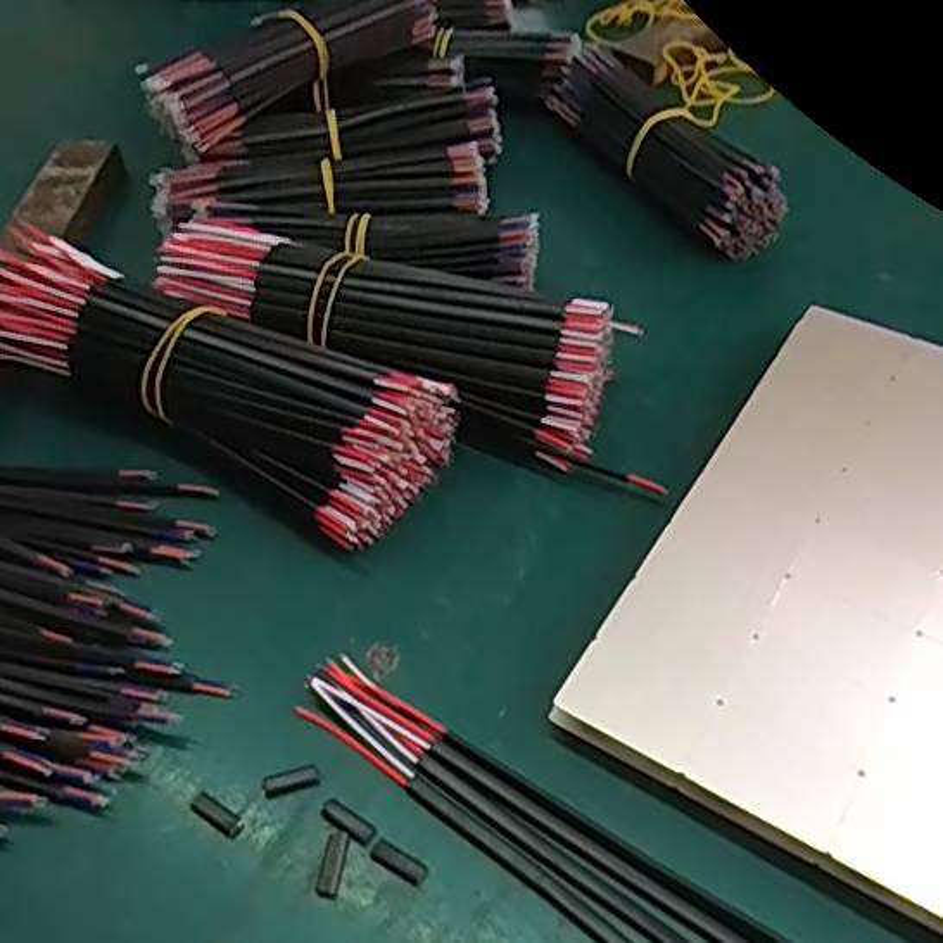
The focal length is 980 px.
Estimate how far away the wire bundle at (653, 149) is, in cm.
45.3
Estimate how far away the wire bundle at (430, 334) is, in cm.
37.5
